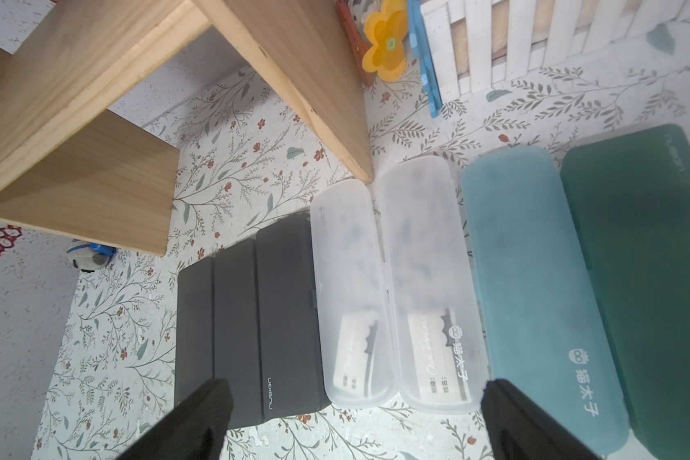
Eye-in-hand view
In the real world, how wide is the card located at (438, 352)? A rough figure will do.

roughly 0.04 metres

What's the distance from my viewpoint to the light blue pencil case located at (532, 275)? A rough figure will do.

roughly 0.22 metres

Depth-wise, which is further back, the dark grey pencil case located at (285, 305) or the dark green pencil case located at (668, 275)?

the dark grey pencil case

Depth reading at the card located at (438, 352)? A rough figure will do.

roughly 0.24 metres

